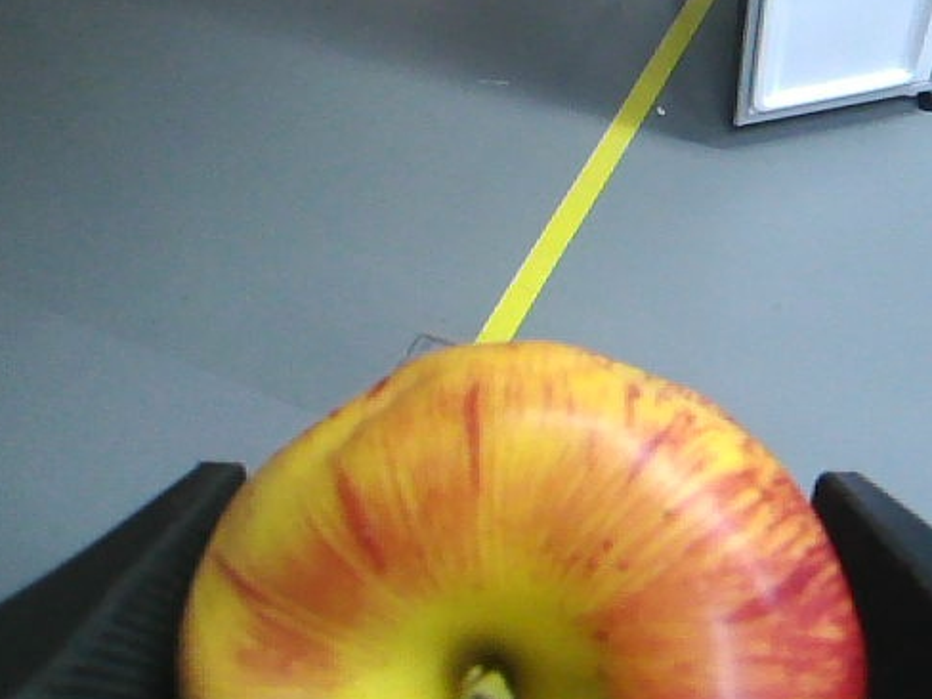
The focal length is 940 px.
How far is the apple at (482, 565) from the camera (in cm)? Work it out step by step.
Physical size ≈ 6.5 cm
Opposite edges: (201, 565), (837, 565)
Size in pixels = 837 − 201 = 636 px
Depth = focal length × physical size / size in pixels = 940 × 6.5 / 636 = 9.6 cm
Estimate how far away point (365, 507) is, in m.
0.09
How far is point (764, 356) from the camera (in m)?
1.46
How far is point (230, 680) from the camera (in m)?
0.09
